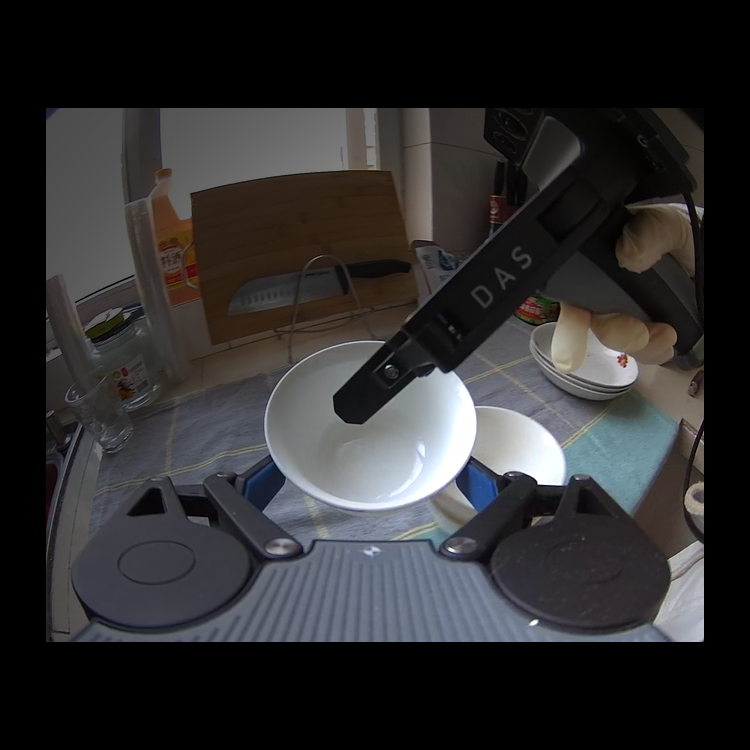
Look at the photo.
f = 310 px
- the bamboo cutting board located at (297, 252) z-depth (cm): 43.6
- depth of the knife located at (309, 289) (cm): 44.7
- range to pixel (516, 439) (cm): 22.0
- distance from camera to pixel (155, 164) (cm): 34.6
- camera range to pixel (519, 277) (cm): 6.9
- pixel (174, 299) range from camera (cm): 43.1
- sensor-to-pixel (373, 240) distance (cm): 47.9
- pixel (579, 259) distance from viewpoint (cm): 8.9
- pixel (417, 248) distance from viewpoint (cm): 54.6
